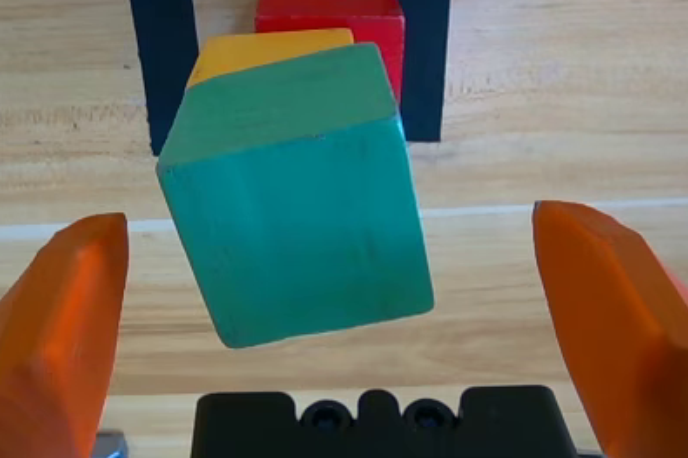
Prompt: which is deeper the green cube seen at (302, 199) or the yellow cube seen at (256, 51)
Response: yellow cube

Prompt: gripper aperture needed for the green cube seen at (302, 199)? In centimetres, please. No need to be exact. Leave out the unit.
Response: 4

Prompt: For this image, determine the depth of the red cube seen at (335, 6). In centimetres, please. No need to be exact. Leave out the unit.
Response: 19

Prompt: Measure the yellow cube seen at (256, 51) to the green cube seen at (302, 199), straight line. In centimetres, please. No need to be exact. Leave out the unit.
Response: 5

